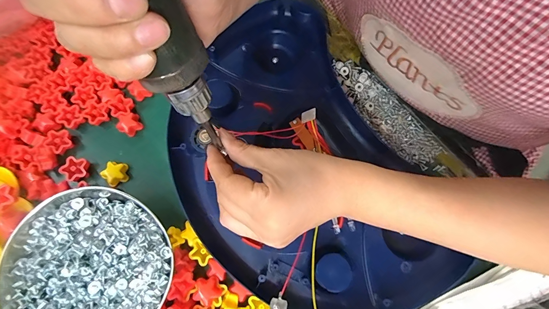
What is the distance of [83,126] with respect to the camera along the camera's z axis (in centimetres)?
32.1

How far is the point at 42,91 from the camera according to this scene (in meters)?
0.315

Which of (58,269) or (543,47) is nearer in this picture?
(543,47)

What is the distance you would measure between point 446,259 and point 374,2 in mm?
241

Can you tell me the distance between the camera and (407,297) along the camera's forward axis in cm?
25.8

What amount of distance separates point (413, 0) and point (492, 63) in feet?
0.214

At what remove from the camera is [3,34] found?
1.054ft

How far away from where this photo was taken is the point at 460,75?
209 millimetres

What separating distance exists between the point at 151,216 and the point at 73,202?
7.0cm

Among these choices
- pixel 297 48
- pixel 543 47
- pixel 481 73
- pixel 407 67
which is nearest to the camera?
pixel 543 47

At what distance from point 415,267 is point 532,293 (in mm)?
135

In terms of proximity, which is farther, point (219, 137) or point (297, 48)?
point (297, 48)

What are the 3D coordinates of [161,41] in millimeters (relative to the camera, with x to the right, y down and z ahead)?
(-52, -52, 132)

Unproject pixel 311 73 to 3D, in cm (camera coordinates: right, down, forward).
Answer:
(4.2, -9.0, 32.1)

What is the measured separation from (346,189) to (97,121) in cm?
27.5

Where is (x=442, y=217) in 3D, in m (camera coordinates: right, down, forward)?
(0.119, 0.044, 0.203)

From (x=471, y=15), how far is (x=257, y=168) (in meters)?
0.163

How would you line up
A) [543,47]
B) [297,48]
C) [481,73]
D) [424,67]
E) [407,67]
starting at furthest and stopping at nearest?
[297,48] → [407,67] → [424,67] → [481,73] → [543,47]

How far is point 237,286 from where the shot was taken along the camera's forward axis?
280 millimetres

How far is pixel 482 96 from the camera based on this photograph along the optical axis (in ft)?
0.680

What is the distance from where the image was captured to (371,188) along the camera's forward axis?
0.210 m

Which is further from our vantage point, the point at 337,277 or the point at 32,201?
the point at 32,201

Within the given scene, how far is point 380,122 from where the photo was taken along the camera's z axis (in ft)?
1.109
